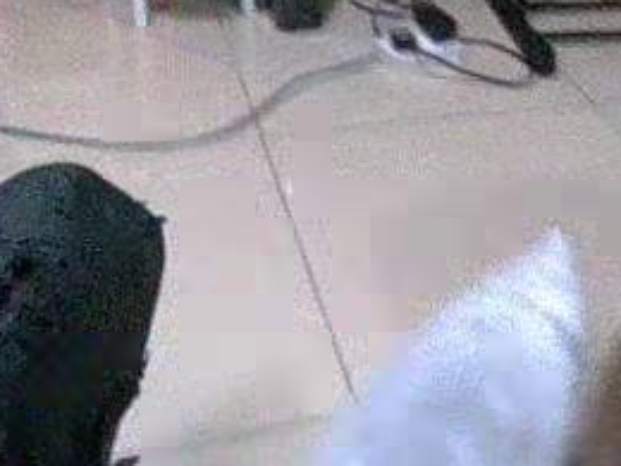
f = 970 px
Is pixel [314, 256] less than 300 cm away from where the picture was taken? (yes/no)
Yes
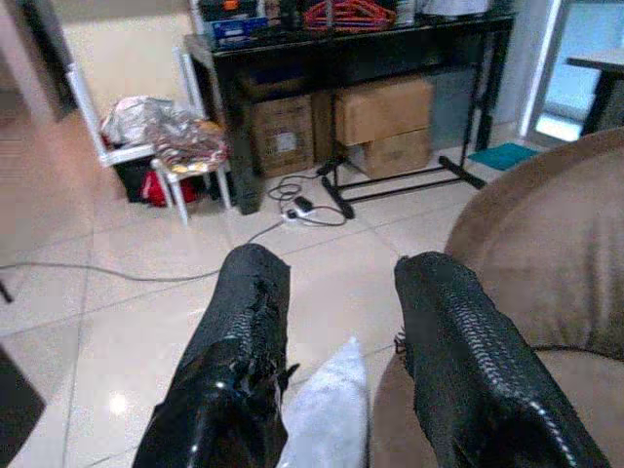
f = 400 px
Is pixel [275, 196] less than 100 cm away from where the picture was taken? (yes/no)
No
